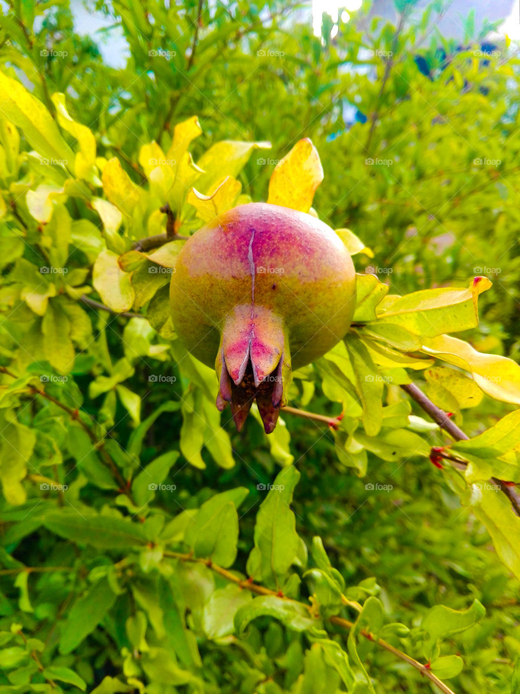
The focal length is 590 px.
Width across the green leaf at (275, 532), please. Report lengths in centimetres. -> Probably around 2.1 centimetres.
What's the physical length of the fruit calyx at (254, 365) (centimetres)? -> About 4.1 centimetres, I think.
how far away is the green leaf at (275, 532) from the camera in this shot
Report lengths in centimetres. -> Its depth is about 26.6 centimetres.
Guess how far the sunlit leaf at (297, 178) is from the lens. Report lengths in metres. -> About 0.226 metres.
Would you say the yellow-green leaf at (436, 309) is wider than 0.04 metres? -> No.
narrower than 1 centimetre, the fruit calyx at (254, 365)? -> No.
